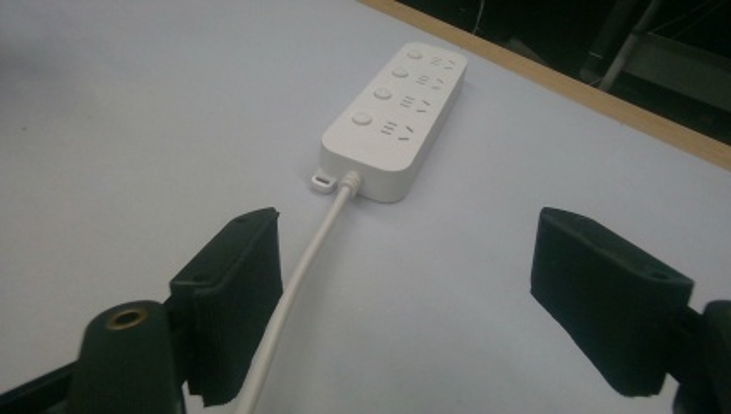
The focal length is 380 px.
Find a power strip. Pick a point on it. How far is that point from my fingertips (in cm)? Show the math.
Where the fingertips would meet: at (394, 228), depth ≈ 11.2 cm
Power strip: at (380, 138), depth ≈ 26.9 cm
Ahead = object depth - fingertip depth = 26.9 - 11.2 = 15.7 cm
Right of the fingertips ≈ 0.2 cm
Down from the fingertips ≈ -5.5 cm
Straight-line distance = √(ahead² + right² + down²) = √(15.7² + 0.2² + (-5.5)²) = 16.6 cm
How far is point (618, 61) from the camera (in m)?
1.453
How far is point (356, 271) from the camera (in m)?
0.228
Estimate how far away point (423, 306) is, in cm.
21.7
